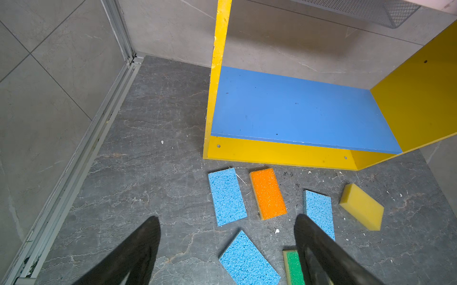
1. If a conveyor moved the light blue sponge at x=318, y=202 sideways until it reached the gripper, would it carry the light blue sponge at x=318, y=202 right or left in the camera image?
left
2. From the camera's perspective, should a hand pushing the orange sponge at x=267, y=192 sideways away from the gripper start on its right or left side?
left
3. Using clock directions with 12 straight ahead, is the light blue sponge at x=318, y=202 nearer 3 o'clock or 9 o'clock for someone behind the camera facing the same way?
3 o'clock
